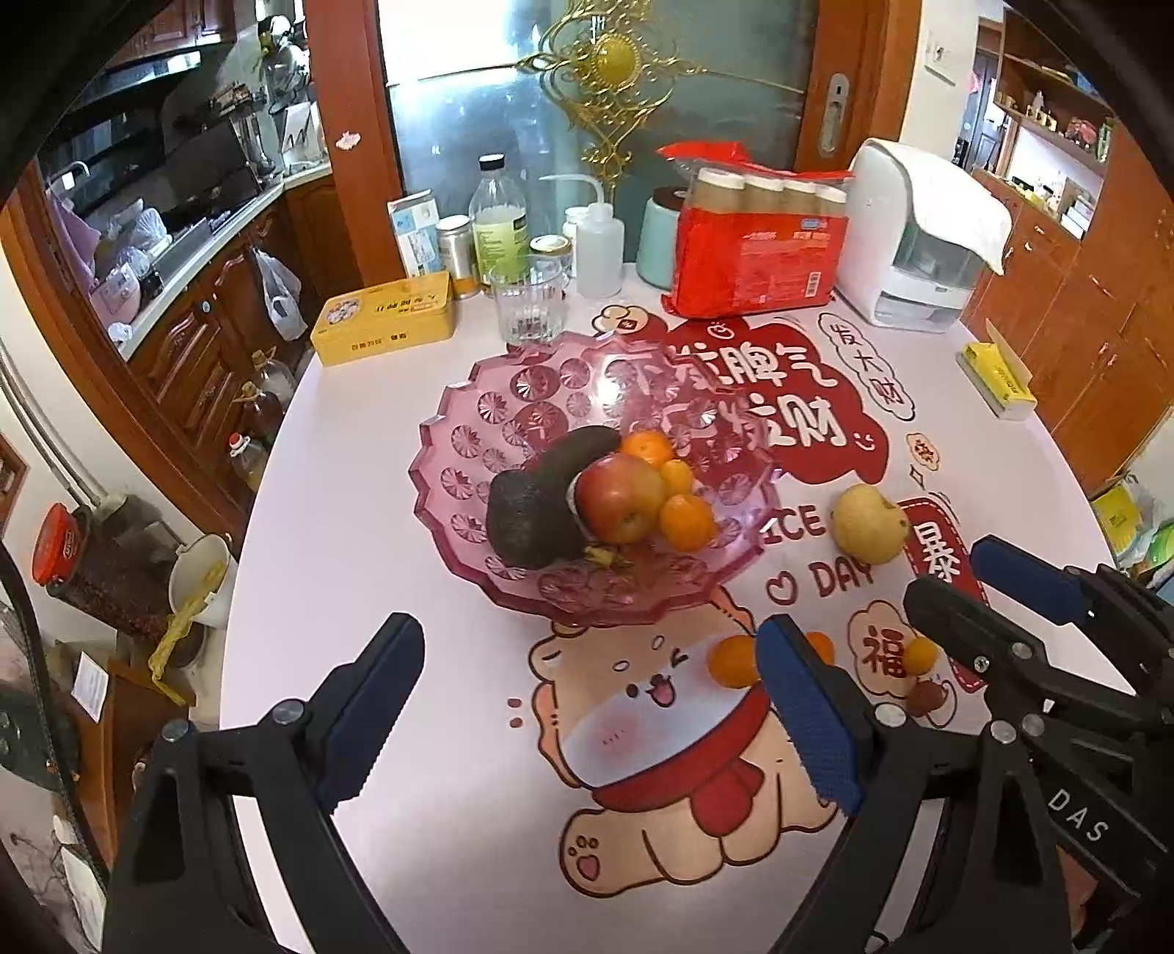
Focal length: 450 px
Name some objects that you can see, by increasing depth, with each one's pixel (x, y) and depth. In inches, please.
1. orange tangerine: [731, 663]; 10.8 in
2. orange tangerine: [821, 643]; 10.8 in
3. orange tangerine: [687, 522]; 11.9 in
4. yellow pear: [866, 526]; 12.4 in
5. red apple: [620, 497]; 12.5 in
6. orange tangerine: [677, 475]; 13.7 in
7. orange tangerine: [653, 446]; 14.5 in
8. pink glass fruit bowl: [511, 406]; 15.7 in
9. red plastic snack package: [753, 238]; 17.7 in
10. clear plastic bottle: [497, 210]; 18.4 in
11. yellow box: [387, 317]; 18.7 in
12. clear drinking glass: [531, 307]; 19.0 in
13. silver can: [455, 233]; 19.5 in
14. white squeeze bottle: [599, 238]; 19.7 in
15. clear plastic bottle: [249, 459]; 45.0 in
16. clear plastic bottle: [263, 414]; 47.3 in
17. clear plastic bottle: [271, 376]; 49.7 in

